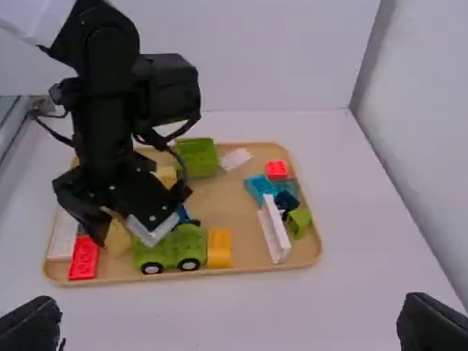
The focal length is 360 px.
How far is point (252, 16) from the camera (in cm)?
64.3
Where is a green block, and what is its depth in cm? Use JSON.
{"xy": [198, 153], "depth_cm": 60.5}
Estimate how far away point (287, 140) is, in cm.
70.5
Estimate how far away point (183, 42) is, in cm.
66.4
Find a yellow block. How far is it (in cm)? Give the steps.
Pixel: (219, 235)
Opposite edges: (219, 227), (219, 268)
Size in pixels = 268 - 227 = 41 px
Physical size ≈ 5.7 cm
Depth = focal length * physical size / size in pixels = 360 * 5.7 / 41 = 50.0 cm
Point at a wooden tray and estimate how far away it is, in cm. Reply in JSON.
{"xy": [221, 202], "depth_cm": 57.4}
